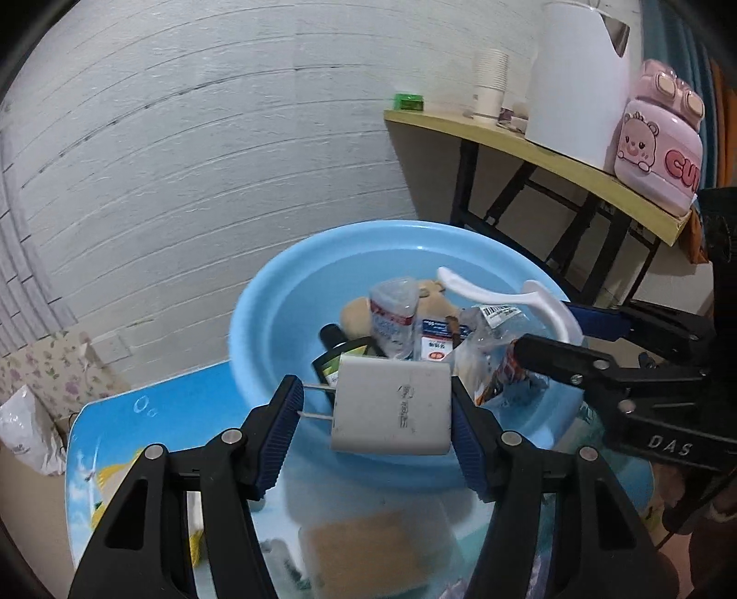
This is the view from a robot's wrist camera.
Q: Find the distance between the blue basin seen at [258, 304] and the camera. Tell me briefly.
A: Approximately 20 cm.
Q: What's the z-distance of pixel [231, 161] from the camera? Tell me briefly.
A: It's about 45 cm away.
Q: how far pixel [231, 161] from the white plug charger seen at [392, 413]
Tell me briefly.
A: Best guess: 56 cm.
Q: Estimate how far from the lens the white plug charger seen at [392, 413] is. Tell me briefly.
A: It's about 9 cm away.
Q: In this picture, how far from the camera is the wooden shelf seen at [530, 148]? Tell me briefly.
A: The wooden shelf seen at [530, 148] sits about 26 cm away.
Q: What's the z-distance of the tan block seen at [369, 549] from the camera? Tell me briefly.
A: Close to 13 cm.
